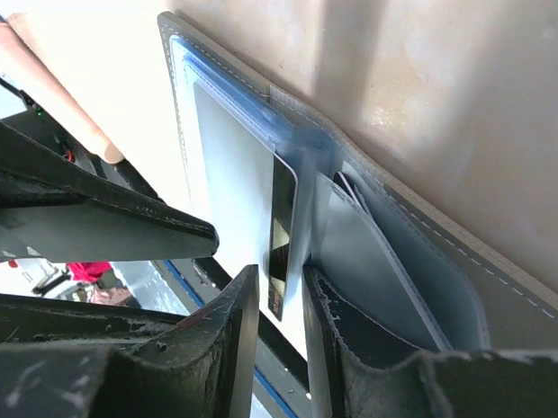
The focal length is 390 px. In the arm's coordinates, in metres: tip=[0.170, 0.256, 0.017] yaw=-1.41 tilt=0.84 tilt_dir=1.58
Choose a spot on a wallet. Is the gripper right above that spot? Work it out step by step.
Wallet: at (301, 201)
Where the gripper would land: (281, 271)
Offset right in the image: about 0.012 m
Offset up in the image: about 0.045 m
Image right, in the arm's axes = (cos(yaw), sin(yaw)) = (cos(-1.41), sin(-1.41)) = (0.160, -0.987)
Image up, in the arm's axes = (-sin(yaw), cos(yaw)) = (0.987, 0.160)
Move = offset right * image right + offset up * image up = 0.012 * (0.160, -0.987) + 0.045 * (0.987, 0.160) = (0.046, -0.005) m
Goal = tip + move = (0.170, 0.256) + (0.046, -0.005) = (0.216, 0.251) m
Distance to move = sqrt(0.046^2 + (-0.005)^2) = 0.046 m
Lined up (within 0.02 m)? 0.046 >= 0.02, so no
